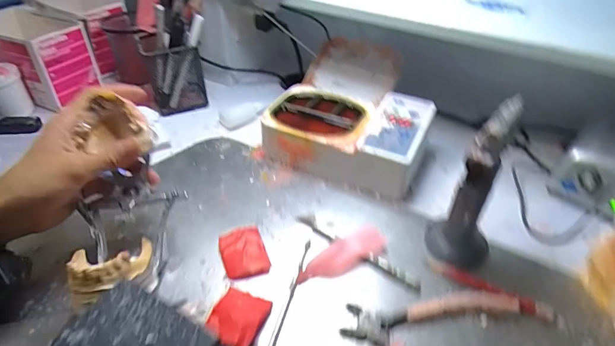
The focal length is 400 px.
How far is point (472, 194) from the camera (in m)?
0.320
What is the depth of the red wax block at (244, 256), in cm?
37.9
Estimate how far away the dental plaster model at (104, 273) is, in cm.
29.8
